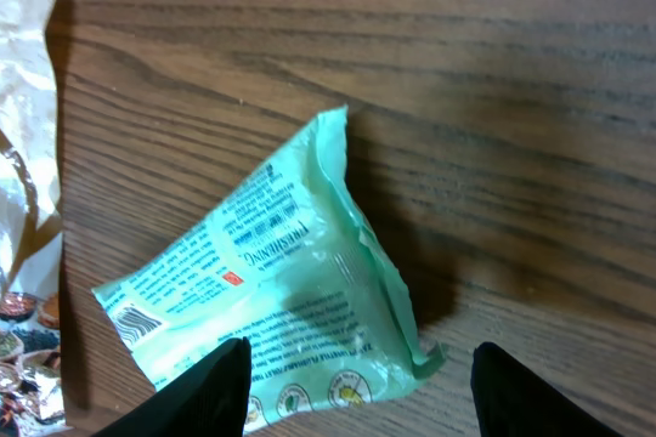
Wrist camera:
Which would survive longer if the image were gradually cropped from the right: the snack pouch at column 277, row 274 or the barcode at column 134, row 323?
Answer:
The barcode
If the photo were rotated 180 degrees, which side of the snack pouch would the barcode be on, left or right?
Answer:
Right
